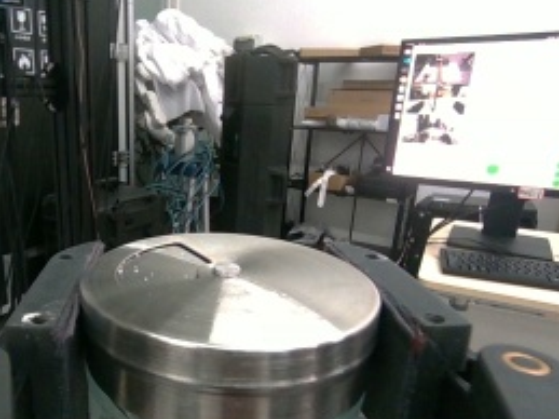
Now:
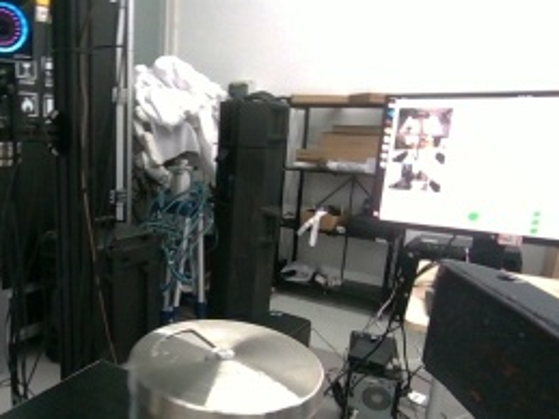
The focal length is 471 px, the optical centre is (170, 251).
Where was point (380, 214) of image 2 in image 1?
[394, 169]
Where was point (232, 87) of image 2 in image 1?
[237, 42]
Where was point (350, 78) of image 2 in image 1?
[363, 28]
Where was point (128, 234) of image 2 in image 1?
[131, 195]
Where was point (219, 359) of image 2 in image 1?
[216, 276]
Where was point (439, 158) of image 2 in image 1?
[457, 108]
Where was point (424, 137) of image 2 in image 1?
[442, 85]
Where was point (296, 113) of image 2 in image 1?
[305, 69]
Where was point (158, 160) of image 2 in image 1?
[161, 120]
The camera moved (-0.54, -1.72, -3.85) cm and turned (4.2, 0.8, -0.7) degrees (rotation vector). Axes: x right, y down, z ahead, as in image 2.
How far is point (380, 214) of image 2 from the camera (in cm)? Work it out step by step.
Match in image 1: (394, 169)
Lens distortion: small
With the camera's turn undone = (394, 169) rotated by (-4.2, -0.8, 0.7) degrees = (385, 207)
Shift in y = 207 - 214 = -7 px, too small to triangulate
Depth ≈ 131.7 cm
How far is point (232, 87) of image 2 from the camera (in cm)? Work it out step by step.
Match in image 1: (237, 42)
Lens distortion: small
With the camera's turn undone = (237, 42) rotated by (-4.2, -0.8, 0.7) degrees = (231, 83)
Shift in y = 83 - 87 = -4 px, too small to triangulate
Depth ≈ 314.3 cm
